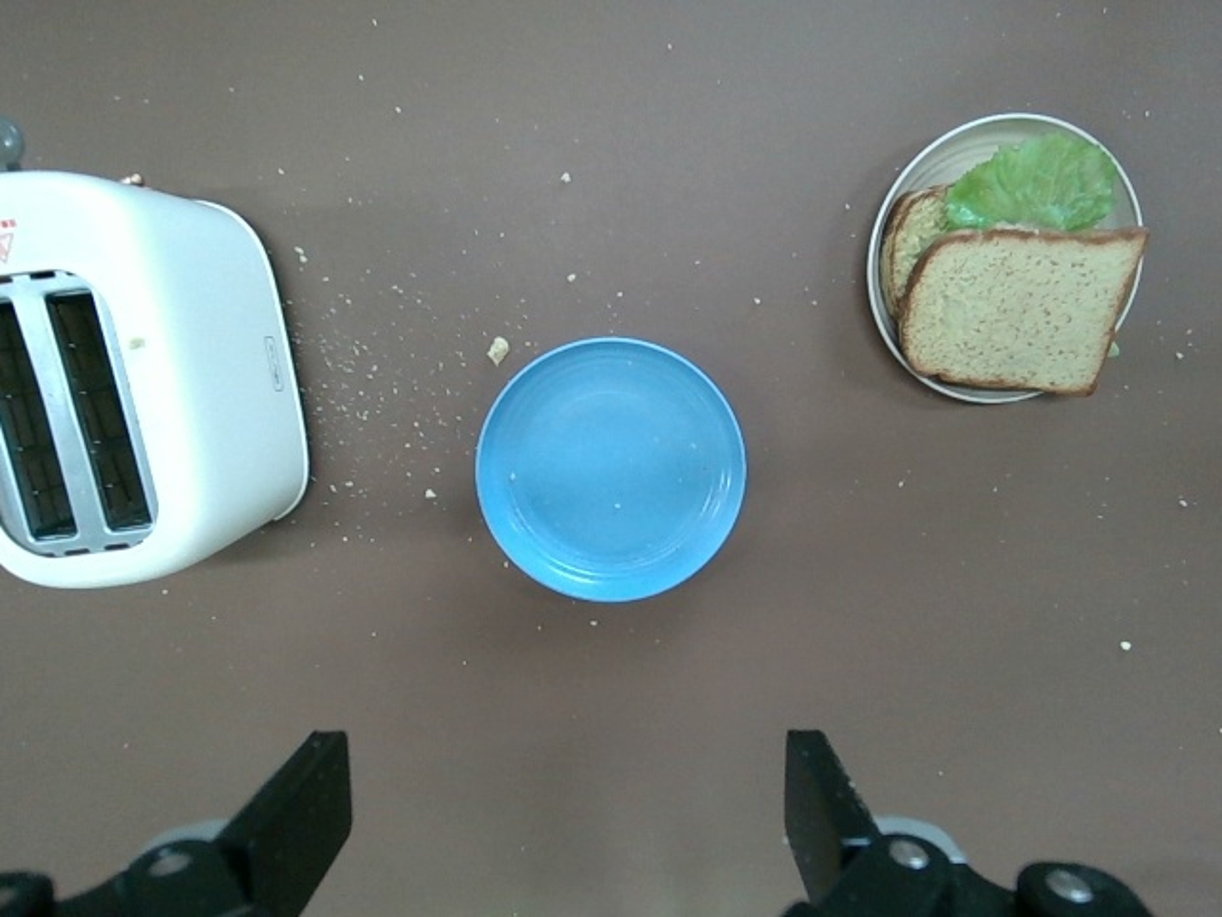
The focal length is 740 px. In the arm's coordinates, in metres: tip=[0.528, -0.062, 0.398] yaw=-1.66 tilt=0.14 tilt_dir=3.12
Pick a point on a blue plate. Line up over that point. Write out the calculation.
Blue plate: pixel (613, 457)
Spot straight below the gripper: (598, 428)
Error right in the picture ~ 0.011 m
Error up in the picture ~ -0.023 m
Picture right, in the arm's axes = (cos(yaw), sin(yaw)) = (cos(-1.66), sin(-1.66)) = (-0.089, -0.996)
Picture up, in the arm's axes = (-sin(yaw), cos(yaw)) = (0.996, -0.089)
Move = error right * picture right + error up * picture up = 0.011 * (-0.089, -0.996) + (-0.023) * (0.996, -0.089) = (-0.024, -0.009) m
Target = tip + move = (0.528, -0.062) + (-0.024, -0.009) = (0.504, -0.071) m
Length of the move = sqrt((-0.024)**2 + (-0.009)**2) = 0.026 m
Lined up already (within 0.02 m)? 0.026 >= 0.02, so no
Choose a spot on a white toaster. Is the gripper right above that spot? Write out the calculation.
White toaster: pixel (155, 425)
Spot straight below the gripper: (598, 428)
Error right in the picture ~ -0.231 m
Error up in the picture ~ 0.035 m
Picture right, in the arm's axes = (cos(yaw), sin(yaw)) = (cos(-1.66), sin(-1.66)) = (-0.089, -0.996)
Picture up, in the arm's axes = (-sin(yaw), cos(yaw)) = (0.996, -0.089)
Move = error right * picture right + error up * picture up = -0.231 * (-0.089, -0.996) + 0.035 * (0.996, -0.089) = (0.055, 0.227) m
Target = tip + move = (0.528, -0.062) + (0.055, 0.227) = (0.583, 0.165) m
Length of the move = sqrt(0.055**2 + 0.227**2) = 0.234 m
Lined up (within 0.02 m)? 0.234 >= 0.02, so no
